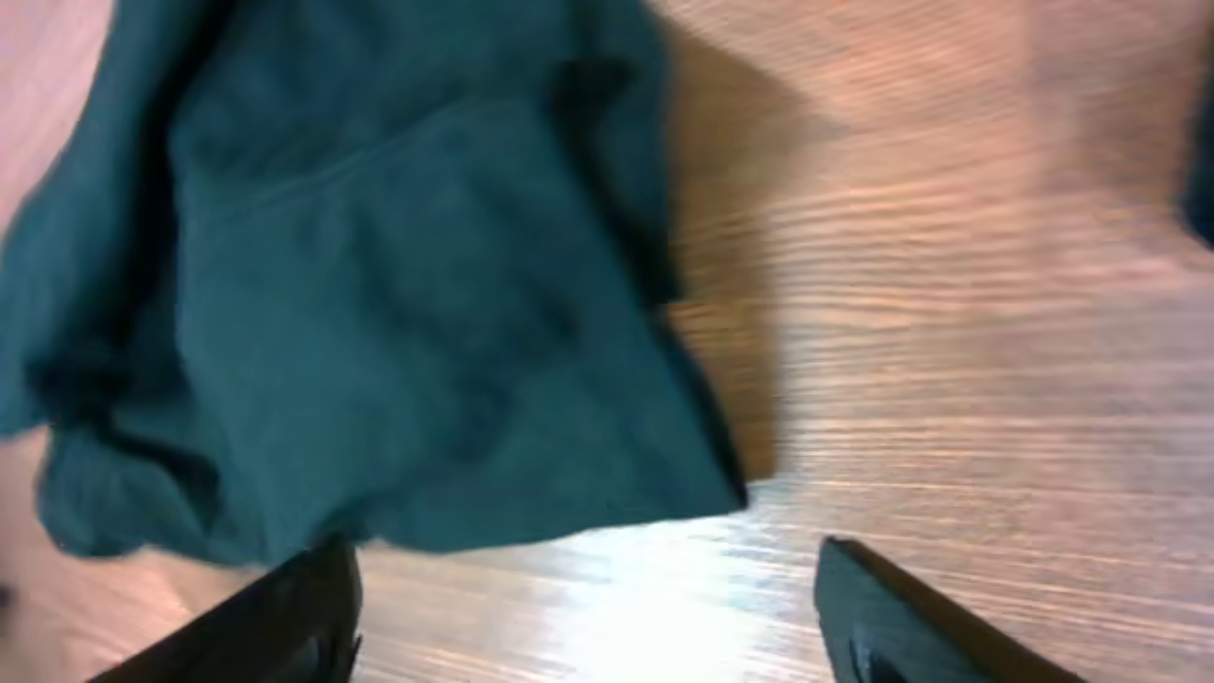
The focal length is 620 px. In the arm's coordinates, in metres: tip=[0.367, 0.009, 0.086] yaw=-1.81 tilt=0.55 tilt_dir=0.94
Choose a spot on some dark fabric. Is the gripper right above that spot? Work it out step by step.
Dark fabric: at (351, 268)
Where the gripper would land: (768, 396)
Gap right in the picture ~ -0.119 m
Gap up in the picture ~ 0.033 m
Picture right, in the arm's axes = (cos(yaw), sin(yaw)) = (cos(-1.81), sin(-1.81)) = (-0.237, -0.972)
Picture up, in the arm's axes = (-sin(yaw), cos(yaw)) = (0.972, -0.237)
Move = gap right * picture right + gap up * picture up = -0.119 * (-0.237, -0.972) + 0.033 * (0.972, -0.237) = (0.060, 0.108) m
New position = tip + move = (0.367, 0.009) + (0.060, 0.108) = (0.427, 0.117) m
Distance to move = sqrt(0.060**2 + 0.108**2) = 0.124 m
Lined up (within 0.02 m)? 0.124 >= 0.02, so no
